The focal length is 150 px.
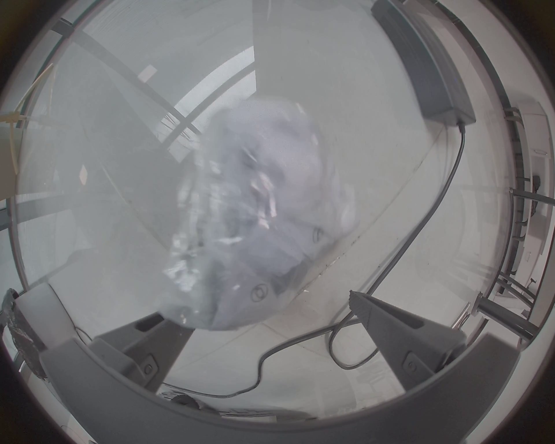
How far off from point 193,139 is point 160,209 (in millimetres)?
65

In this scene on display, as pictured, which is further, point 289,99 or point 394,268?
point 394,268

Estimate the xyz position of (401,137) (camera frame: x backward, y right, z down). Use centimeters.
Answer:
(-11.4, 12.8, -8.7)

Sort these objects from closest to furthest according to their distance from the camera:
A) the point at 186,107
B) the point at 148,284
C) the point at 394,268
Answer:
the point at 186,107, the point at 148,284, the point at 394,268

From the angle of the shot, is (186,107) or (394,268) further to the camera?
(394,268)

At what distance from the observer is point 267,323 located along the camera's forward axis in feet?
0.468

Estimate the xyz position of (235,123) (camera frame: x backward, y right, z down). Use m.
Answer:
(-0.101, -0.032, -0.076)

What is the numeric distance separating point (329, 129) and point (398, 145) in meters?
0.081

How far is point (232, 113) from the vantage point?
9.9 centimetres

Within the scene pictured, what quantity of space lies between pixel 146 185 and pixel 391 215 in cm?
23.4

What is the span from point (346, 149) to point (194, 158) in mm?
125

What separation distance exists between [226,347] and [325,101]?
0.282 meters

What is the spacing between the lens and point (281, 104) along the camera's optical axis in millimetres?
101

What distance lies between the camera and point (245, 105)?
0.325 feet

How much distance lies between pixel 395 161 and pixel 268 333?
0.748ft

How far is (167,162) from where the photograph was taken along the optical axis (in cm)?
10.2

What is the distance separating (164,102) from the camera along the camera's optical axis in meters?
0.089

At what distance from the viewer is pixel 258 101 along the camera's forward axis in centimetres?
9.9

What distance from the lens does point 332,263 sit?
0.439 ft

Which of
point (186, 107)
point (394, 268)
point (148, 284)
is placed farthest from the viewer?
point (394, 268)

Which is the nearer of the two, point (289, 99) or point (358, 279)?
point (289, 99)

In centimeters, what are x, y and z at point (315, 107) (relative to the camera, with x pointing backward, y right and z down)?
(-10.4, 3.2, -9.5)

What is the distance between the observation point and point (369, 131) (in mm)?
111
